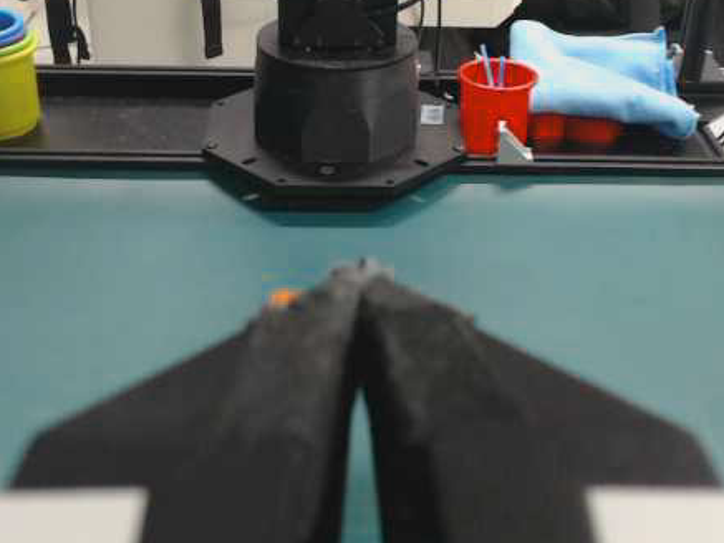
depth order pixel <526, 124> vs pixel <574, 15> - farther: Pixel <574, 15>.
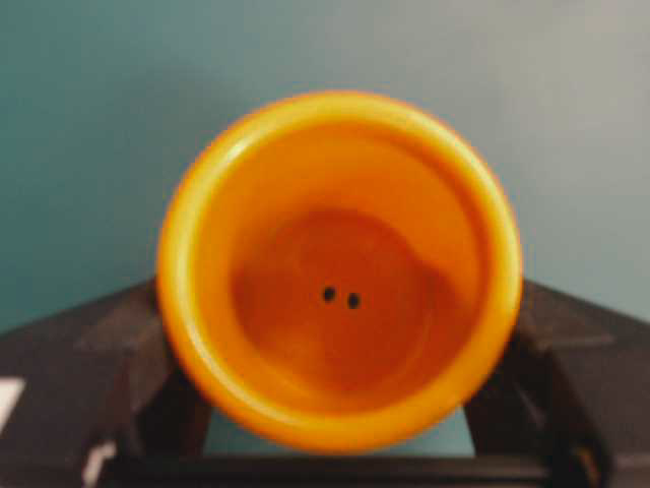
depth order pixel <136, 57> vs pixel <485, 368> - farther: Pixel <136, 57>.
